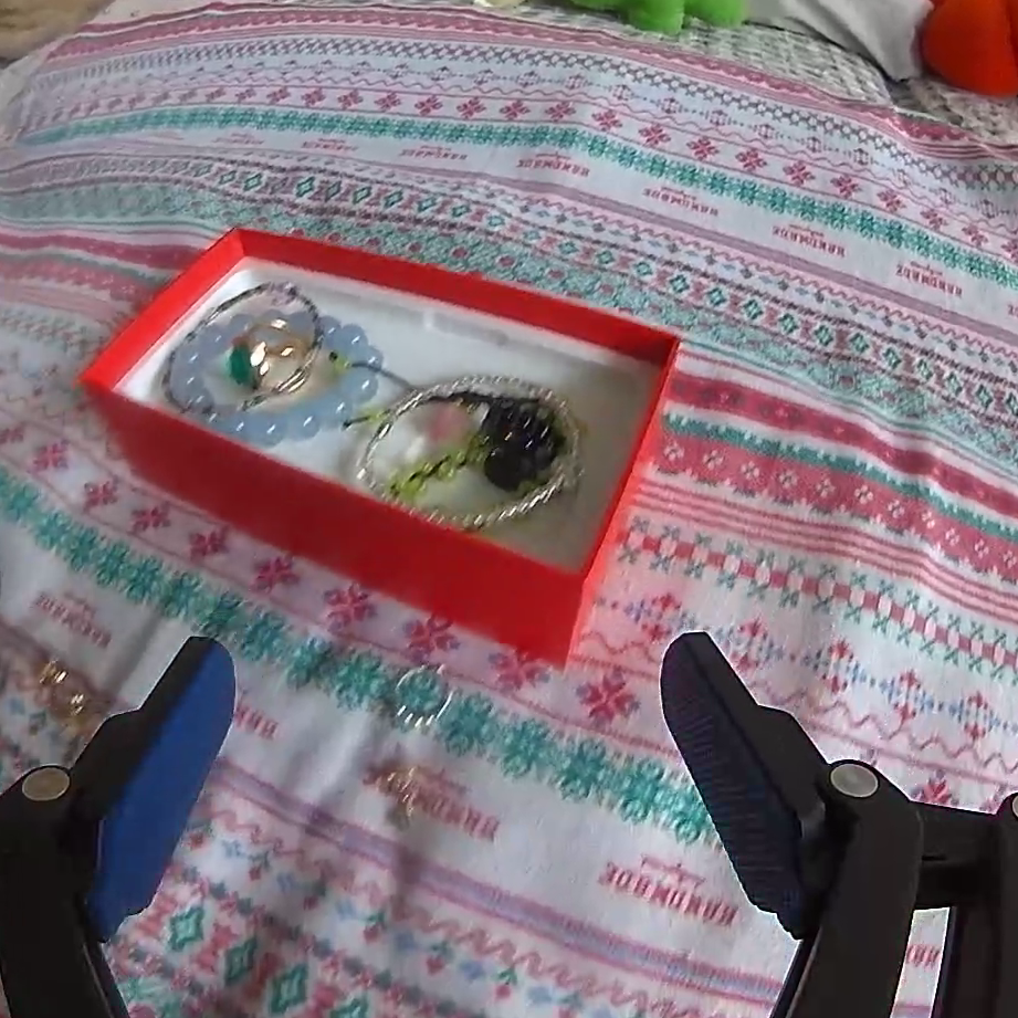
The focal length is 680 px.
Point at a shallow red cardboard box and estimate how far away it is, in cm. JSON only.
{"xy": [468, 578], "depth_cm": 17.5}
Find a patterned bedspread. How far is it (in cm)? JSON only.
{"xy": [984, 483], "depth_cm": 21.1}
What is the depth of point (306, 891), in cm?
15.5
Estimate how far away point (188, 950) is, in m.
0.142
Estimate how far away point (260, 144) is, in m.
0.394
